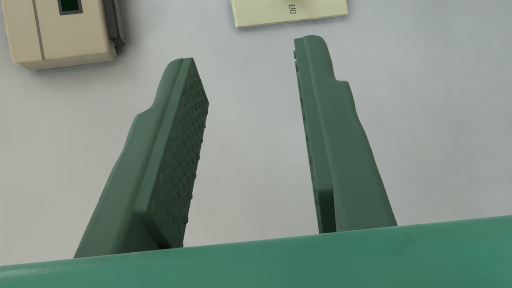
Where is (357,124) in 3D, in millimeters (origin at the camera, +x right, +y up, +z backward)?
(24, 5, -83)

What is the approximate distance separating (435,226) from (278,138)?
0.29 m

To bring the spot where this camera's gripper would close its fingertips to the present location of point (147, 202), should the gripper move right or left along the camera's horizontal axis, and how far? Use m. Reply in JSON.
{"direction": "left", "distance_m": 0.022}

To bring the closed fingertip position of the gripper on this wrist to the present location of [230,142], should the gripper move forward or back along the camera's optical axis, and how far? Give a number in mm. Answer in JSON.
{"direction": "forward", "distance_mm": 190}

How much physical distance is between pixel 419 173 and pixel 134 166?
34.0cm

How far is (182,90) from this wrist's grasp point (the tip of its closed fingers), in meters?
0.04

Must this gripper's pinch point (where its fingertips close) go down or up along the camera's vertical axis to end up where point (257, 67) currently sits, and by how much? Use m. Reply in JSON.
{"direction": "up", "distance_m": 0.039}

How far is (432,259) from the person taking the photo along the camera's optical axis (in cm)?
4.3

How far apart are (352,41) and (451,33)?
0.11m

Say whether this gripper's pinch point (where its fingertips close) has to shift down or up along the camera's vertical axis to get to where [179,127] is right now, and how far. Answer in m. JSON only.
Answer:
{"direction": "down", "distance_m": 0.030}

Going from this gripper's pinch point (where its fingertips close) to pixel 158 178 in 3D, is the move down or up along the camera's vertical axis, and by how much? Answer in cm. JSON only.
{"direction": "down", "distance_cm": 4.4}

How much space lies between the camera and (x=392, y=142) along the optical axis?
35.7cm

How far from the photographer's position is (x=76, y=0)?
28.7 centimetres

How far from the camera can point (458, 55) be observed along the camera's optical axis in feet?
1.22

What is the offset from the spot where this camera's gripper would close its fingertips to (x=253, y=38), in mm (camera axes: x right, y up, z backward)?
(0, 67, -196)

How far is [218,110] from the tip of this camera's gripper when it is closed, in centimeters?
19.2

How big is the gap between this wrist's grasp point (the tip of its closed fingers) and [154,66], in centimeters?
20.7

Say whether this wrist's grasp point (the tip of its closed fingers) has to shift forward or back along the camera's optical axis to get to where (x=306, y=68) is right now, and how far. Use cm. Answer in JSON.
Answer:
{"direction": "back", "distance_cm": 3.5}

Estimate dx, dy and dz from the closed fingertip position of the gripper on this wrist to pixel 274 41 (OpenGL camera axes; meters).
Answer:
(0.021, 0.065, -0.200)

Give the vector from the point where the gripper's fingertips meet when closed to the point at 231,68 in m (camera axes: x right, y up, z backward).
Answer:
(-0.021, 0.037, -0.192)
